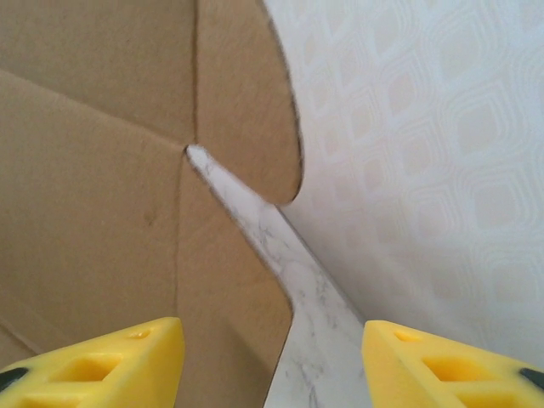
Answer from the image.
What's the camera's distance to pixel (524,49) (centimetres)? about 17.0 centimetres
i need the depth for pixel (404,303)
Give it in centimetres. about 28.0 centimetres
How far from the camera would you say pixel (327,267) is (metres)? about 0.362 metres
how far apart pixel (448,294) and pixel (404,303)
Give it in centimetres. about 4.8 centimetres
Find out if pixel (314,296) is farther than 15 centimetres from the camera yes
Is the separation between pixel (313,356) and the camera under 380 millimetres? yes
